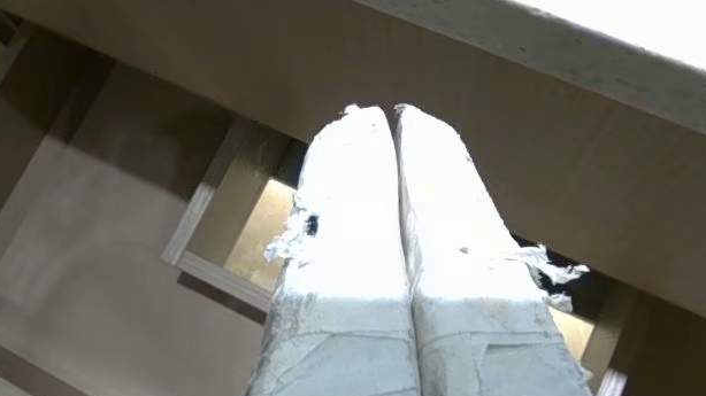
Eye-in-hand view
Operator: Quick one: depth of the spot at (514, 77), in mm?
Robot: It's about 349 millimetres away.
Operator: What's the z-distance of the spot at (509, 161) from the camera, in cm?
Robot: 44.7 centimetres, roughly.
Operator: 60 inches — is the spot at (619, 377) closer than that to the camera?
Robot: Yes
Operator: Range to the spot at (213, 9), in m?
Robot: I'd say 0.436 metres.
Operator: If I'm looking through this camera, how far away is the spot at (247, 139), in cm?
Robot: It's 72.6 centimetres away.
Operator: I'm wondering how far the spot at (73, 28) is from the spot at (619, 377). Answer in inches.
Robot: They're about 22.0 inches apart.
